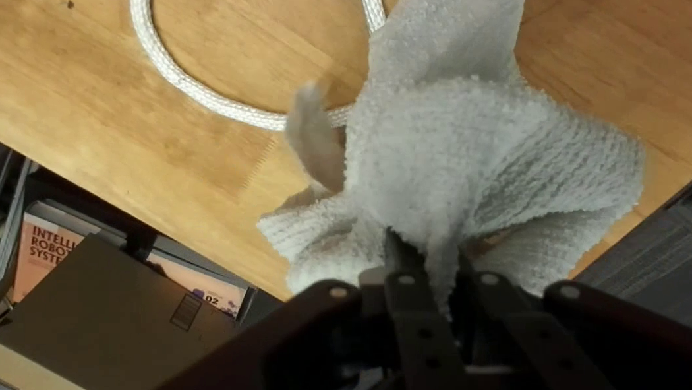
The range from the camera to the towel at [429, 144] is 148 mm.
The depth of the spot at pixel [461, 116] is 145 mm.
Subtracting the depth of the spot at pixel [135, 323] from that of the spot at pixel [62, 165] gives -395 mm.
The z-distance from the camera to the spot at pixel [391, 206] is 155 mm.
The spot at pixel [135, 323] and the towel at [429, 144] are 812 mm apart.
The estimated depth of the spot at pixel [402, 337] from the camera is 97 mm.
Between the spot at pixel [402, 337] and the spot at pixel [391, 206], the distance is 63 mm.
